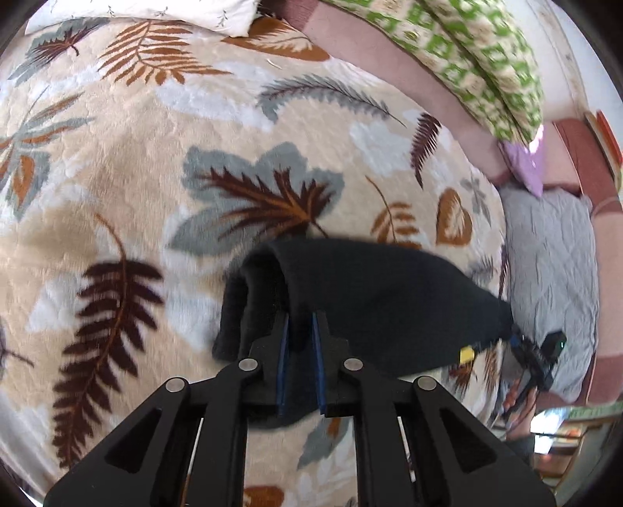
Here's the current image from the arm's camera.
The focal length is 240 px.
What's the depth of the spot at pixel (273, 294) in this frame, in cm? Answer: about 15 cm
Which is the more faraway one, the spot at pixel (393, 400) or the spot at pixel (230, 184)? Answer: the spot at pixel (230, 184)
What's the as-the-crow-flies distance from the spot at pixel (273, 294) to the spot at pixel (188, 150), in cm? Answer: about 13 cm
